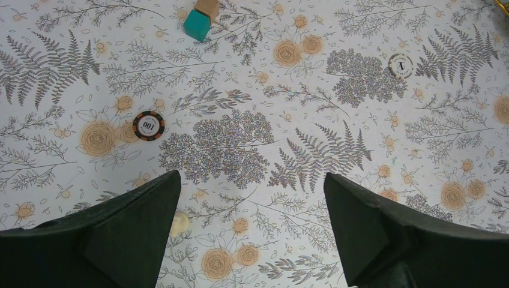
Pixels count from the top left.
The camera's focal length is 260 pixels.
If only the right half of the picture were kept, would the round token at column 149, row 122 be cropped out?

yes

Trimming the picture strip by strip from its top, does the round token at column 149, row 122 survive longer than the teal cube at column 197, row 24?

yes

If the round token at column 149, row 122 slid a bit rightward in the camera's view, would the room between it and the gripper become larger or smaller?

smaller

